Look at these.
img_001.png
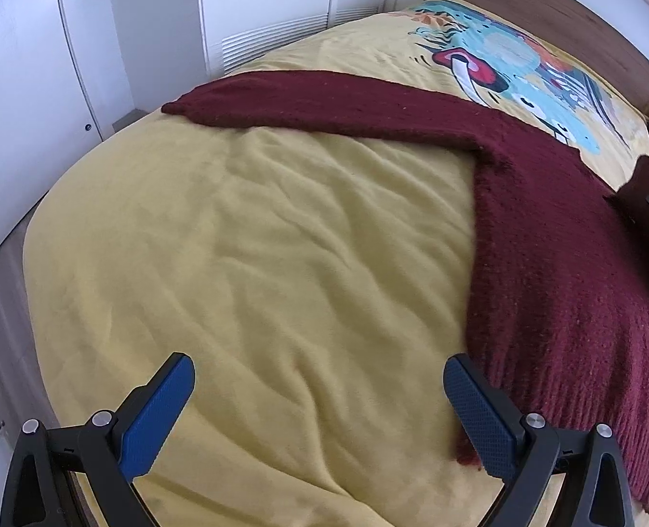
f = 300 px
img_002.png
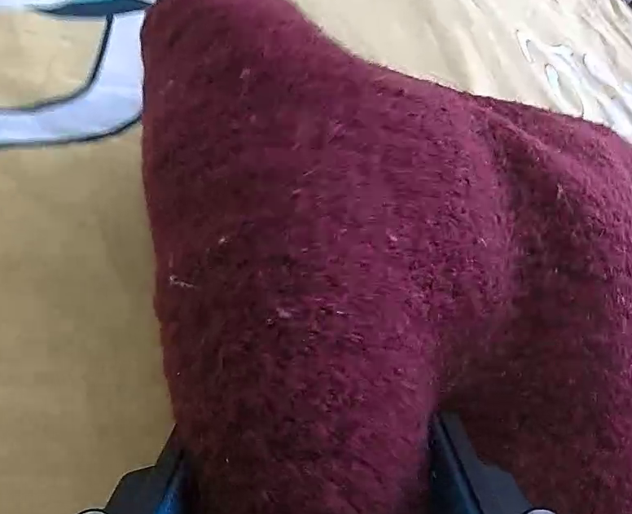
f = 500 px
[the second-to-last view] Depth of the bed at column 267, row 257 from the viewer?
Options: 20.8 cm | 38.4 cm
20.8 cm
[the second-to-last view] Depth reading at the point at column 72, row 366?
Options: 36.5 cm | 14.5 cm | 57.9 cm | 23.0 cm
14.5 cm
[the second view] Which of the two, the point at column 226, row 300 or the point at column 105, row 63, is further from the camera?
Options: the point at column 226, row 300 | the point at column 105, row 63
the point at column 105, row 63
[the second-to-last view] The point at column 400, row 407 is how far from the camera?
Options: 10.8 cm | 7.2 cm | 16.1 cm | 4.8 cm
16.1 cm
